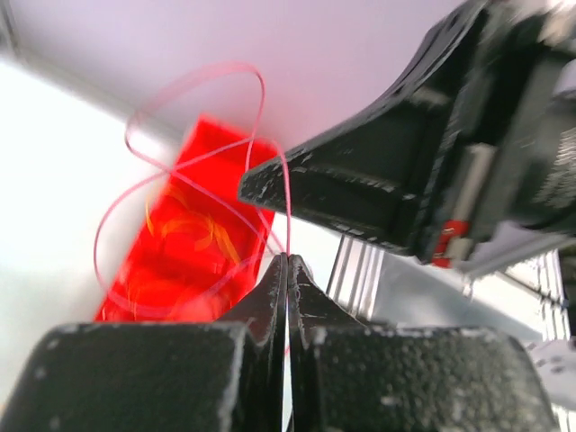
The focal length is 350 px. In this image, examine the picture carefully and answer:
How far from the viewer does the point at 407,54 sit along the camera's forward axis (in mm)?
459

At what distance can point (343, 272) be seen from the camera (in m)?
0.652

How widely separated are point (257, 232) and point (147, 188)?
0.199 meters

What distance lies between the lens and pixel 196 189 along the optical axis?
0.553 metres

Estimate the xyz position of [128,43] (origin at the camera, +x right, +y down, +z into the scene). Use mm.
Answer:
(-272, -293, 582)

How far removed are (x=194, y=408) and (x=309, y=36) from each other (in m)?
0.526

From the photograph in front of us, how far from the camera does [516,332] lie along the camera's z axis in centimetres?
74.5

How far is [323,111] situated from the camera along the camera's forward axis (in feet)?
1.871

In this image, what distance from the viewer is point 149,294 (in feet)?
1.646

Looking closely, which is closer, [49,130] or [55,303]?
[55,303]

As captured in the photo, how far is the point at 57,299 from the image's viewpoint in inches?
18.17

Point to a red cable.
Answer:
(288, 216)

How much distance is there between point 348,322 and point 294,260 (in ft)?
0.201

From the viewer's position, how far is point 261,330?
0.071 m

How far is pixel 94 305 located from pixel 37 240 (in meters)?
0.123

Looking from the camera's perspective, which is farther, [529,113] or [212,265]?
[212,265]

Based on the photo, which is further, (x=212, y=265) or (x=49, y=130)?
(x=49, y=130)

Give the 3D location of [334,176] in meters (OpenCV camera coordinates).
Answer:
(0.020, -0.019, 0.159)
